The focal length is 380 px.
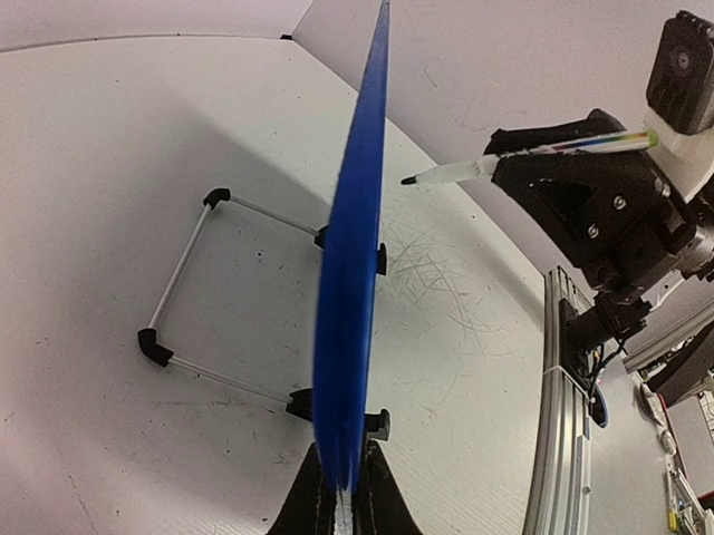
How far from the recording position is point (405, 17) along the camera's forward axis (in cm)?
63.3

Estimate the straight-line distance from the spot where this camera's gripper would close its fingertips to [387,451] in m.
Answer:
0.18

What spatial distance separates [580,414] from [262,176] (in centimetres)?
50.5

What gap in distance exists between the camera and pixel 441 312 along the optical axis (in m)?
0.40

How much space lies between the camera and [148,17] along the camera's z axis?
0.42 m

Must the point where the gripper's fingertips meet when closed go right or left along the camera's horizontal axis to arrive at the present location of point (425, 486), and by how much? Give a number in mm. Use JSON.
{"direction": "right", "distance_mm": 58}

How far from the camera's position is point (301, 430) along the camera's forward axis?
22.6 cm

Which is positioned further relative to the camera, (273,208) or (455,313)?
(455,313)

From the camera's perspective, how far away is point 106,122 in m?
0.28

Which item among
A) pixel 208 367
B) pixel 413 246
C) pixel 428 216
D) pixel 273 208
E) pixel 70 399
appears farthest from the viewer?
pixel 428 216

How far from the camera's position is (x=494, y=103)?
0.62 metres

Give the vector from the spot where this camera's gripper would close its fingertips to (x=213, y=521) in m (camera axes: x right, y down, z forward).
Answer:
(-0.071, 0.086, 0.066)

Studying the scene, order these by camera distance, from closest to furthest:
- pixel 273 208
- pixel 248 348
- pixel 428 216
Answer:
pixel 248 348, pixel 273 208, pixel 428 216

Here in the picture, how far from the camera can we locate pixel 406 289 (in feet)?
1.26

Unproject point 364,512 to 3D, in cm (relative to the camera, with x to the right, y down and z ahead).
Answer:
(0.3, 5.1, 6.5)

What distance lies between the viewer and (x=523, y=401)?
1.271 ft

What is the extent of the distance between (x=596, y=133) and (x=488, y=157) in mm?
69

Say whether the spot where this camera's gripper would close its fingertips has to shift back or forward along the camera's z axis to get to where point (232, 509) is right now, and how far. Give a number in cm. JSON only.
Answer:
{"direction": "forward", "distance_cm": 7.6}

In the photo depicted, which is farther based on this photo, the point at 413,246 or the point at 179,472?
the point at 413,246

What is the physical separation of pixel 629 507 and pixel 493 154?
1.977 feet

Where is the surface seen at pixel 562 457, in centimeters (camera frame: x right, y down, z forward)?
(24.6, 22.5, 34.6)

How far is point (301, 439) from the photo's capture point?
22.2cm

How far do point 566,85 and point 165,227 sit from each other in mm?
668

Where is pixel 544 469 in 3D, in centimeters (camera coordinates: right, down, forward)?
(21.0, 22.3, 32.4)

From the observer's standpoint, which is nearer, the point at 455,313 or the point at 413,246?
the point at 455,313

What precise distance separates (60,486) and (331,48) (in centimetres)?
82.8

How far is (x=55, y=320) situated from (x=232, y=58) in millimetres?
466
